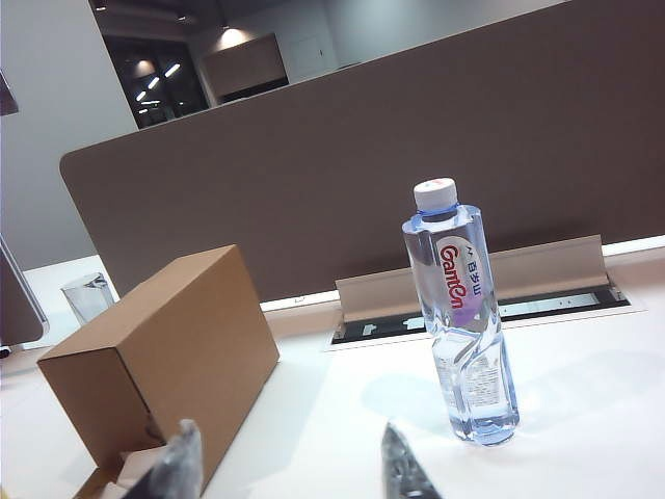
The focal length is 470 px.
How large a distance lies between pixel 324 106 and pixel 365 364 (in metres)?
0.350

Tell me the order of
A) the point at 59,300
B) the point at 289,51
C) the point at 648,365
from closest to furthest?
the point at 648,365
the point at 59,300
the point at 289,51

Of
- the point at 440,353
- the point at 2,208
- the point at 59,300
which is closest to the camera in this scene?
the point at 440,353

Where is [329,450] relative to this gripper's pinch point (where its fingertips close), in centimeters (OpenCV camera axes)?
(0.1, 16.1, 36.8)

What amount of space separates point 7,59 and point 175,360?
259.3cm

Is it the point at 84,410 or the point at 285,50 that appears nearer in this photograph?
the point at 84,410

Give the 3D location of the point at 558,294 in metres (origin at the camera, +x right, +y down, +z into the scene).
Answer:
(0.290, 0.061, 0.625)

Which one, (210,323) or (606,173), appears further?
(606,173)

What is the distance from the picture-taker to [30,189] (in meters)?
2.327

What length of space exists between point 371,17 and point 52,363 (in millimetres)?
5509

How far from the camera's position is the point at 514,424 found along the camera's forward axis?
41.9 cm

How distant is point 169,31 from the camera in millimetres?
5147

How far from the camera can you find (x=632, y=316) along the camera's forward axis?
53.5 centimetres

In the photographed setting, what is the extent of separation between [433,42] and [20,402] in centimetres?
82.0

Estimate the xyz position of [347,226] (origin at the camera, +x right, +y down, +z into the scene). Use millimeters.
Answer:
(14, -33, 715)

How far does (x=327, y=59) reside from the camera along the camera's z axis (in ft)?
17.902

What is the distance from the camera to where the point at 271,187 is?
2.343ft

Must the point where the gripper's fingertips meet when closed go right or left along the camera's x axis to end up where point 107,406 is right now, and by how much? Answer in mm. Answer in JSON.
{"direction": "left", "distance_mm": 193}

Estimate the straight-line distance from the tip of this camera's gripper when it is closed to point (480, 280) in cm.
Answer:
29.7

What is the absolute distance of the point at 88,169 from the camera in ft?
2.519

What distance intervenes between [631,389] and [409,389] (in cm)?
20.9

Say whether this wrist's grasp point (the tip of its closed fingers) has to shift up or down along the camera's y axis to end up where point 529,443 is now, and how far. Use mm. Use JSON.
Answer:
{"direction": "down", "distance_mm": 130}

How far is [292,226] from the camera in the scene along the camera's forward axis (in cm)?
73.3

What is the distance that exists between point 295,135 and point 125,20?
4994 millimetres

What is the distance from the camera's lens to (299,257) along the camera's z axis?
0.753 metres

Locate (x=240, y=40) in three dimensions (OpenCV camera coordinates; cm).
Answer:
(-111.9, -237.7, 542.7)
